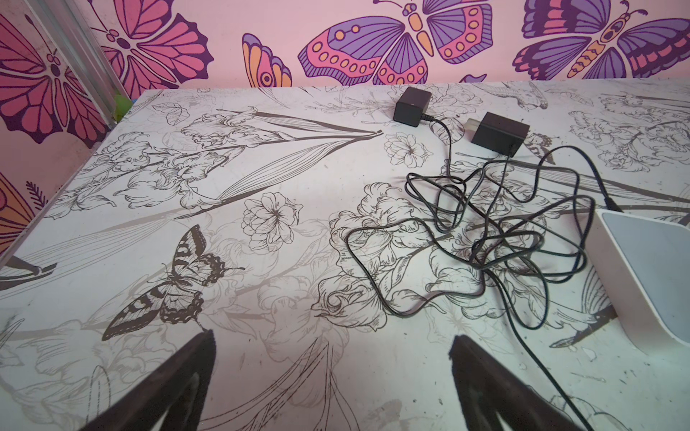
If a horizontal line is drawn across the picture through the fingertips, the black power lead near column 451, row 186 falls above it.
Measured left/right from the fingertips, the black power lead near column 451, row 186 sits 12.6cm to the right.
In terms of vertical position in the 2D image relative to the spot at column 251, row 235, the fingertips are further down.
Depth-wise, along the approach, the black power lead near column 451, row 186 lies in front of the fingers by 16.9cm.
